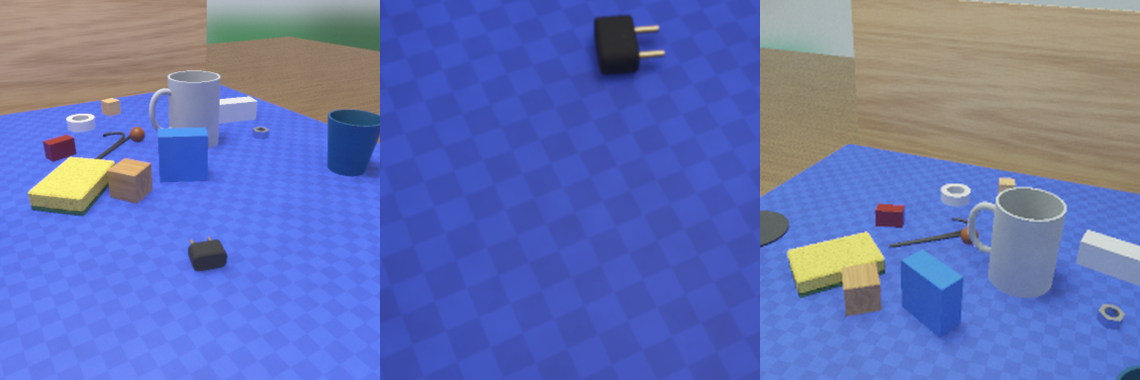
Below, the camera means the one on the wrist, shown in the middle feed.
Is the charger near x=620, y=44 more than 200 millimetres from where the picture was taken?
yes
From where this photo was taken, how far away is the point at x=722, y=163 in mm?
approx. 401 millimetres
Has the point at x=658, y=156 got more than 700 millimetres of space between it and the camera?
no
